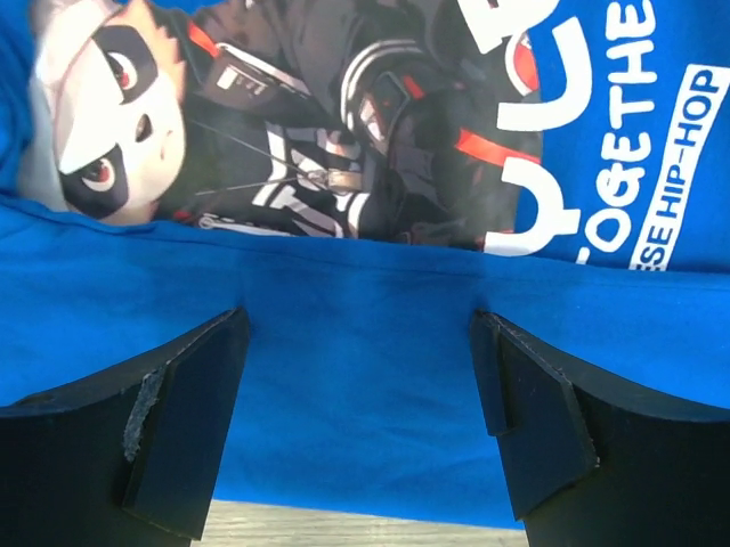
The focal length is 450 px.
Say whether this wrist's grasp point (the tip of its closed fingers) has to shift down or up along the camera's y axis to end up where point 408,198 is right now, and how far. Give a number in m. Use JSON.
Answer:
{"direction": "up", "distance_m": 0.042}

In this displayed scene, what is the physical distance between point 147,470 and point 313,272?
7.1cm

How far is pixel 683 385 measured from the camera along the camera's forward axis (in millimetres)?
153

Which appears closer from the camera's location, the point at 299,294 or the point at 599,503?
the point at 599,503

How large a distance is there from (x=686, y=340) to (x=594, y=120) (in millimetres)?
80

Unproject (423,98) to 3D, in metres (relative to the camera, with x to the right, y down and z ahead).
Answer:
(0.017, -0.053, 0.134)

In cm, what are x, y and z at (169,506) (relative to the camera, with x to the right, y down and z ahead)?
(-4.2, 5.0, 9.5)

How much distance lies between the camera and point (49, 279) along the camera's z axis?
0.450 feet

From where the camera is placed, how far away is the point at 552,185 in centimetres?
14.1

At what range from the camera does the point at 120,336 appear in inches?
5.69

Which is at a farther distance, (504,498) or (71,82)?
(504,498)

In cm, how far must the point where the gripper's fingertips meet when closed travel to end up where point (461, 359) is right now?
3.6

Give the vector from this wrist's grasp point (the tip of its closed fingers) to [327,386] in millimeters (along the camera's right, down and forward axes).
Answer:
(-10, 21, 2)

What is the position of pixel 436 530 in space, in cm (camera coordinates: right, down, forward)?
(2.7, 10.1, 17.3)

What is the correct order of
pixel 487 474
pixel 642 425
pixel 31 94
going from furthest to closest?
pixel 487 474
pixel 31 94
pixel 642 425

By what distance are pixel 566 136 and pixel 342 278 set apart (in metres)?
0.082

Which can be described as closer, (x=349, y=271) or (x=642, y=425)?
(x=642, y=425)

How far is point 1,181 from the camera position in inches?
4.93

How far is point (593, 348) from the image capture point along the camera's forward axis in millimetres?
149

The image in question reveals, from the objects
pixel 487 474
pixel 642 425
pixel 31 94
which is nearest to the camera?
pixel 642 425

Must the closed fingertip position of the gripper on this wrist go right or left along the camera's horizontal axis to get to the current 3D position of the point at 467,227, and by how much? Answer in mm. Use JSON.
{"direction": "right", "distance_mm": 35}

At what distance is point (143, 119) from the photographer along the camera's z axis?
0.136 meters

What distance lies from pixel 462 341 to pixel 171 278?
0.314ft

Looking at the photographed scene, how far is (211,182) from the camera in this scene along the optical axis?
0.463 feet

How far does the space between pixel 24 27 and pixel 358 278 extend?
121 millimetres

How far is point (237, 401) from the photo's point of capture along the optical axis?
0.153 meters

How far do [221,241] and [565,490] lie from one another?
0.358 feet
